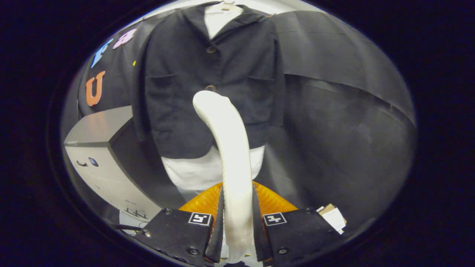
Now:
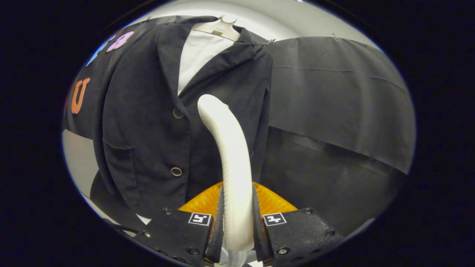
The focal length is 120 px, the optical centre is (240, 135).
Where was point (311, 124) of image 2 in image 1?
[323, 69]
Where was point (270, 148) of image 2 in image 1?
[293, 95]
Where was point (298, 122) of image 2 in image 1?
[312, 69]
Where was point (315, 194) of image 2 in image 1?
[341, 138]
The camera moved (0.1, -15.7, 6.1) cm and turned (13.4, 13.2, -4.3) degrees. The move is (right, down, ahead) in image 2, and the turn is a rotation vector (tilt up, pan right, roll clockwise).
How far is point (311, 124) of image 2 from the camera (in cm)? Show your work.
Same point in image 1: (323, 69)
Lens distortion: too large to triangulate
Estimated depth ≈ 41.8 cm
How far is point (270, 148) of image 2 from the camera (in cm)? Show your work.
Same point in image 1: (293, 95)
Lens distortion: too large to triangulate
Estimated depth ≈ 57.7 cm
